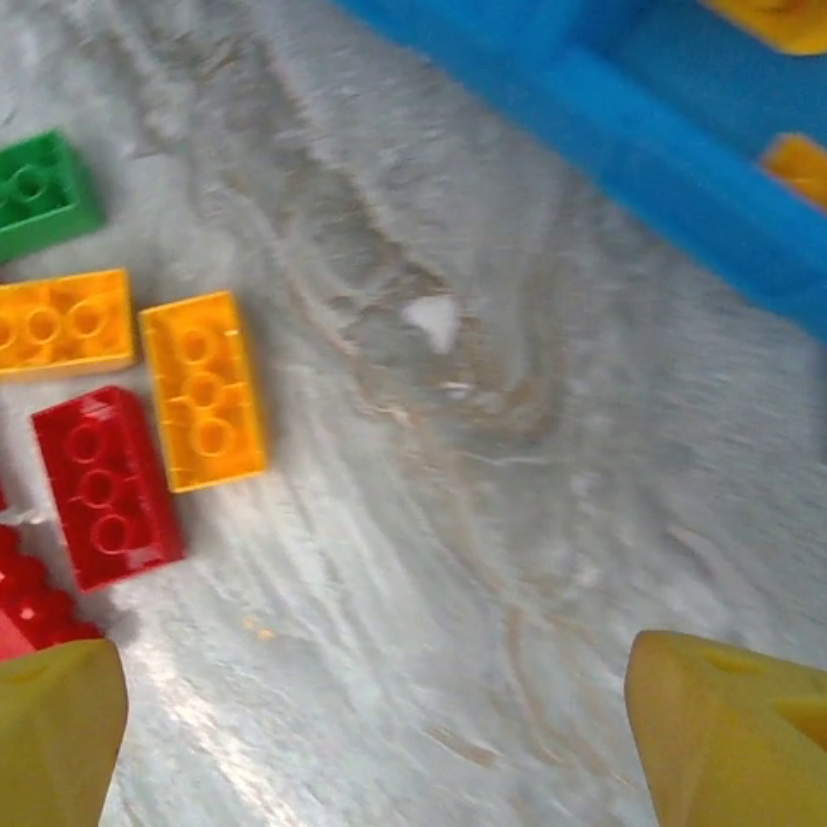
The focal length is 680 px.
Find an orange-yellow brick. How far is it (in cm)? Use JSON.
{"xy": [204, 391], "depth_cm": 23.0}
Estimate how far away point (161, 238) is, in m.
0.257
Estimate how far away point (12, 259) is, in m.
0.260
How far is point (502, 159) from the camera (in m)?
0.250
